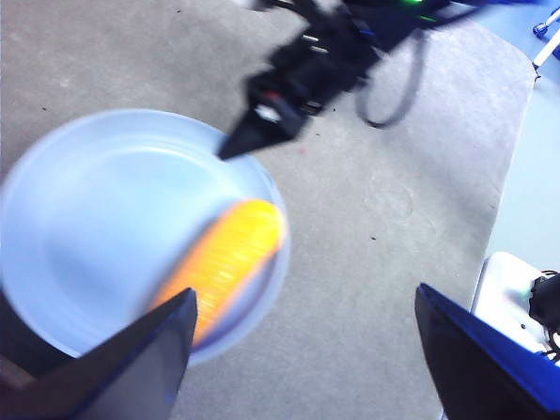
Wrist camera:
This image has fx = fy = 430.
Distance from the fingertips to the plate seen at column 109, row 198: 32 cm.
